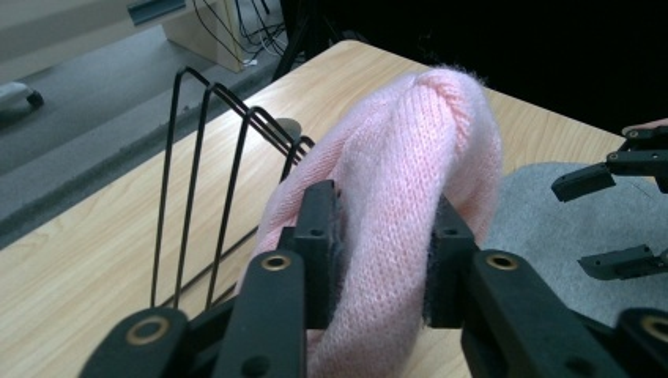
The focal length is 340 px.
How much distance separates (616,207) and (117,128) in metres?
1.520

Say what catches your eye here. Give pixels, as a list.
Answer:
- pink hat [410, 180]

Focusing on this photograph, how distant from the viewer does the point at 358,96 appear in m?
0.471

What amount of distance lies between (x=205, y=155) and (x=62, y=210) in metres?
0.984

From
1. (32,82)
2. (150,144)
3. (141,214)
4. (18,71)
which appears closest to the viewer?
(141,214)

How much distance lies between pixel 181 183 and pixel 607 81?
4.019 feet

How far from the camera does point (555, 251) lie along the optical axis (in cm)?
30.8

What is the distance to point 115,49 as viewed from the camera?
5.651 ft

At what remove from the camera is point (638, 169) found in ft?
0.815

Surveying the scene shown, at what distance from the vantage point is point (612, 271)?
0.733 ft

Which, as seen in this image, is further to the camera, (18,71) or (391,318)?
(18,71)

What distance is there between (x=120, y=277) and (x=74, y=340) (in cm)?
5.4

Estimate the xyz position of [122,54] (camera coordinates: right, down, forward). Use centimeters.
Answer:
(-106.1, -67.4, 169.4)

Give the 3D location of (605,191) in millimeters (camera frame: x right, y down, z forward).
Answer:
(286, 2, 358)

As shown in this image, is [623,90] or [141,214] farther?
[623,90]

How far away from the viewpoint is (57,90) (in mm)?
1480

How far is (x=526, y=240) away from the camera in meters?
0.315

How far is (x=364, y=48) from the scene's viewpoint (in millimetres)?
565
